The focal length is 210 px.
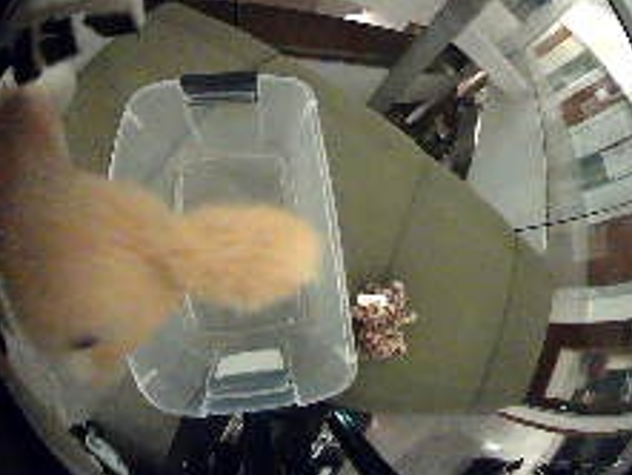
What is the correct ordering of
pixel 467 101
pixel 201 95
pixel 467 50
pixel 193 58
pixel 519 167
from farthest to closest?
1. pixel 467 101
2. pixel 467 50
3. pixel 519 167
4. pixel 193 58
5. pixel 201 95

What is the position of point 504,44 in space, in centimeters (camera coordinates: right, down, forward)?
(421.2, -424.8, 233.0)

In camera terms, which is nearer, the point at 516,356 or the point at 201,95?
the point at 201,95

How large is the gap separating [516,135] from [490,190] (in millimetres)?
1246

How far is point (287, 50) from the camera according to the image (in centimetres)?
278.2

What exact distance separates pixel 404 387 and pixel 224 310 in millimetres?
482

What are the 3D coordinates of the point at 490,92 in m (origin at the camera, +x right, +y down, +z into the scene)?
(4.462, -3.599, 3.551)

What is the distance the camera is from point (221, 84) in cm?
26.5

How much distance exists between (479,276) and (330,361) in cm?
56.9

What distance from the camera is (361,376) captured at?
46.3 cm

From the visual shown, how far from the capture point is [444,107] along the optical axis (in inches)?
164.47

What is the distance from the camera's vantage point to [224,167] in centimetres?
42.3

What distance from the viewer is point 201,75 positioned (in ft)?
0.822

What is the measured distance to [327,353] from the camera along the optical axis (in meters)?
0.324

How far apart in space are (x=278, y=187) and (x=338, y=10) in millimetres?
4980

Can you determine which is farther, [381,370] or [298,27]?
[298,27]

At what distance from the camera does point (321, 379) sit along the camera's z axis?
282mm

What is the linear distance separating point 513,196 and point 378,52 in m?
3.791

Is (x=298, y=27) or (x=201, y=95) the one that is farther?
(x=298, y=27)

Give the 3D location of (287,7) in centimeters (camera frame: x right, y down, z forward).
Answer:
(-78.4, -441.6, 271.0)

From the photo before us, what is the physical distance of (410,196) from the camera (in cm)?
53.4

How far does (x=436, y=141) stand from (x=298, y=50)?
358.2 cm

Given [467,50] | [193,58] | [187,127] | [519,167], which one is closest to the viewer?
[187,127]
